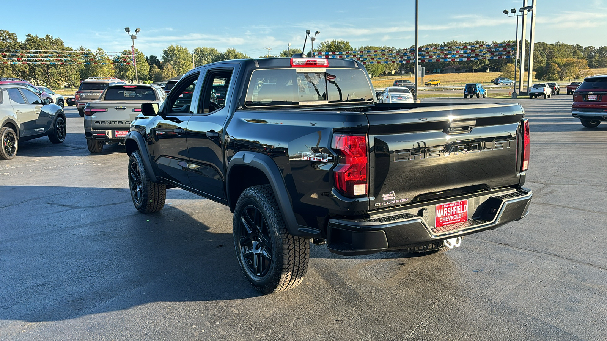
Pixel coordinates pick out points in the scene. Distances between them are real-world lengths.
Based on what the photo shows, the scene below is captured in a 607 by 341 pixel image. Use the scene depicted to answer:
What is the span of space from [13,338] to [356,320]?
2389 mm

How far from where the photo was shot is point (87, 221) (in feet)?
20.4

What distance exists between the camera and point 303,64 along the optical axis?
4.86 m

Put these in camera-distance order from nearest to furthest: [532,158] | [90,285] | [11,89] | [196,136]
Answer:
[90,285], [196,136], [532,158], [11,89]

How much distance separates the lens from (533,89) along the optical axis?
4306 cm

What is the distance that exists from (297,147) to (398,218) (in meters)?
0.87

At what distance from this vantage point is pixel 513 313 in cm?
352

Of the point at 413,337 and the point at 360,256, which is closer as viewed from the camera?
the point at 413,337

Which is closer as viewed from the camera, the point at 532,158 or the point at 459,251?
the point at 459,251

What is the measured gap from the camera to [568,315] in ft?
11.3

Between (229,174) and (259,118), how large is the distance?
2.05 feet

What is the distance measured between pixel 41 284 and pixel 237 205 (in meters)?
1.87

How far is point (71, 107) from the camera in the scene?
3750 centimetres

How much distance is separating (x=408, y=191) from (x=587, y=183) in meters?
5.96

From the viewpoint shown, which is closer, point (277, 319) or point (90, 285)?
point (277, 319)

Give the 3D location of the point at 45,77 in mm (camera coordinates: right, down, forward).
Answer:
(-39040, -14105, 72312)

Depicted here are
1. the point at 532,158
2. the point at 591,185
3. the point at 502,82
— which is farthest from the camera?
the point at 502,82

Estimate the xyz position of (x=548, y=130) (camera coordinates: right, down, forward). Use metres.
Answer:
(8.07, -1.32, 15.73)

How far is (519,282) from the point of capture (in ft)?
13.3

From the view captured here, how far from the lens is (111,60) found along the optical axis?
7044 centimetres

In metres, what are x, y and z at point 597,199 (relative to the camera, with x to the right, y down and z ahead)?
(4.16, 0.42, 6.75)

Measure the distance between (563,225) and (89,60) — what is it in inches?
3171

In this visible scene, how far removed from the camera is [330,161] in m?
3.21
